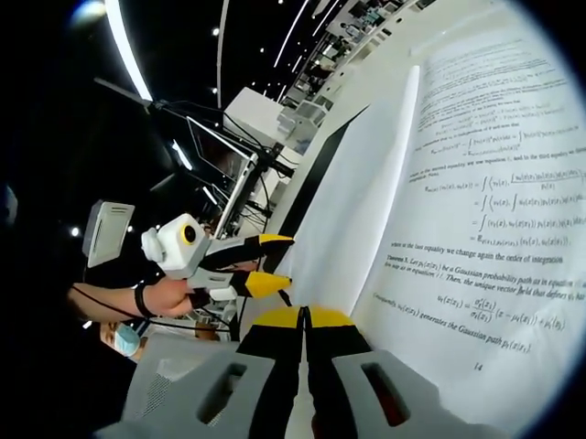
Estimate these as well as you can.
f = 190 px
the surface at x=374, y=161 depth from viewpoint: 16.2 cm
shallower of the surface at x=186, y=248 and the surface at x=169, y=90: the surface at x=186, y=248
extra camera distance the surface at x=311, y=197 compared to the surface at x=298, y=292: 12.1 cm
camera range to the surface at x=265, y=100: 400.0 cm
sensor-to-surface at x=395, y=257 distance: 9.0 cm
